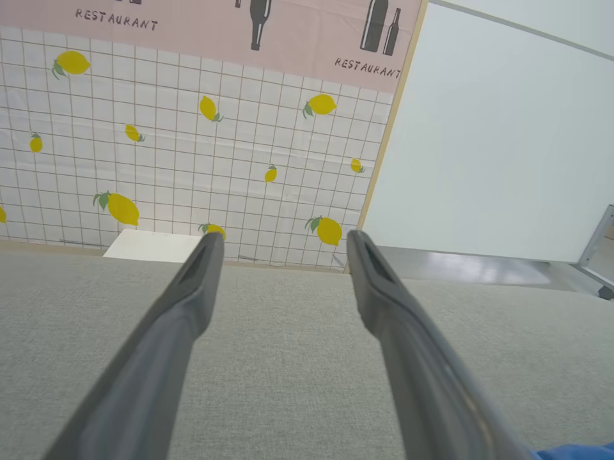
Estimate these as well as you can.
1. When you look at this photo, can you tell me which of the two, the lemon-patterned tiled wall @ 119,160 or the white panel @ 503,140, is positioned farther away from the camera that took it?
the white panel
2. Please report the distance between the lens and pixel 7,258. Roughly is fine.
13 in
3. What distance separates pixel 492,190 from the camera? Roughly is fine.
48 in
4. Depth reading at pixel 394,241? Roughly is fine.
49 in
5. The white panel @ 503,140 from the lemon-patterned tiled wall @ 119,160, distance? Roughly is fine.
49 in
